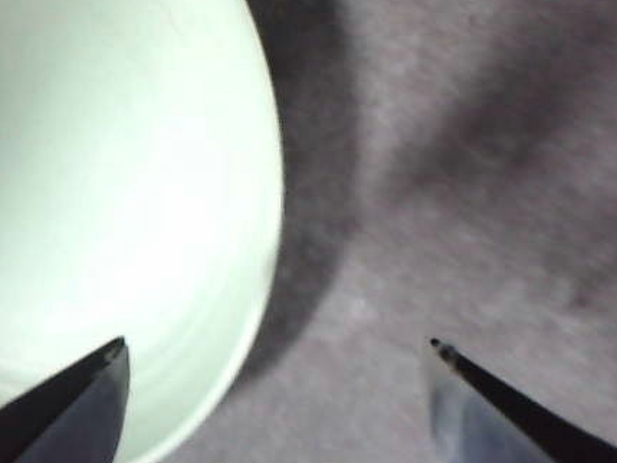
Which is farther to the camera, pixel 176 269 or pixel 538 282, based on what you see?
pixel 176 269

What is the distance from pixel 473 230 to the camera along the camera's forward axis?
16.9 centimetres

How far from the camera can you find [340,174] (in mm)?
178

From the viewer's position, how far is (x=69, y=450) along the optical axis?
3.87 inches

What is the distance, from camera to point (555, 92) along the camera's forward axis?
158 mm

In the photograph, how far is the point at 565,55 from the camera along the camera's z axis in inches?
6.13

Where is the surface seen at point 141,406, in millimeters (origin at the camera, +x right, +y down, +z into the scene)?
(-51, 53, 197)

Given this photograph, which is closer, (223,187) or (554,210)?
(554,210)

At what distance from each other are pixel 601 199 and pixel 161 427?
13.1 cm

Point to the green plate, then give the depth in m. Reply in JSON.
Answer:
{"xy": [30, 160], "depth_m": 0.206}

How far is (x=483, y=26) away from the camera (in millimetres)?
160

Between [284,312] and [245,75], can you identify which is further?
[284,312]

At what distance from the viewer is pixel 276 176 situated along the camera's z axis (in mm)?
161

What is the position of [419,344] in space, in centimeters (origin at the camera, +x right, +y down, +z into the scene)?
(3.0, 3.1, 17.9)

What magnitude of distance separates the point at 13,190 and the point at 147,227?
0.051m

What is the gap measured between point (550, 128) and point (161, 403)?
0.131 m

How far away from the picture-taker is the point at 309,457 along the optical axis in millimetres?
195
